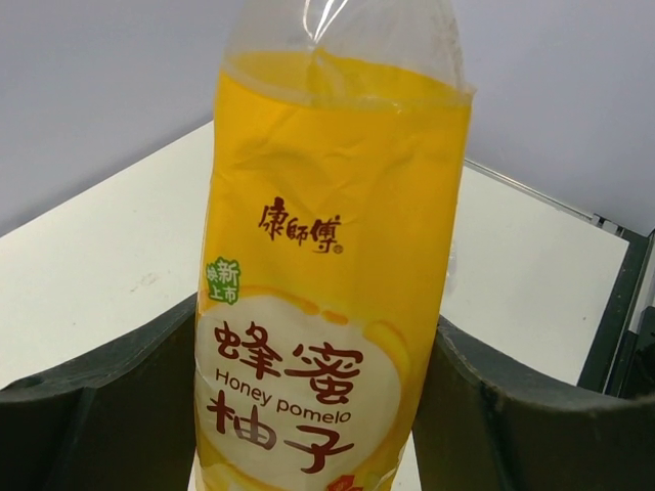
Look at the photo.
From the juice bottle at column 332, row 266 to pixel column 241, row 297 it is 0.7 inches.
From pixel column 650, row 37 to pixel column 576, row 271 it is 12.8 inches.
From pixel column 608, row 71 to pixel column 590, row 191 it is 7.9 inches.
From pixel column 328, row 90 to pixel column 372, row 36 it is 0.6 inches.
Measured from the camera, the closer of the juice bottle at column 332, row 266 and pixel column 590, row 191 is the juice bottle at column 332, row 266.
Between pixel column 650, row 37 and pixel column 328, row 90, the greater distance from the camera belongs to pixel column 650, row 37.
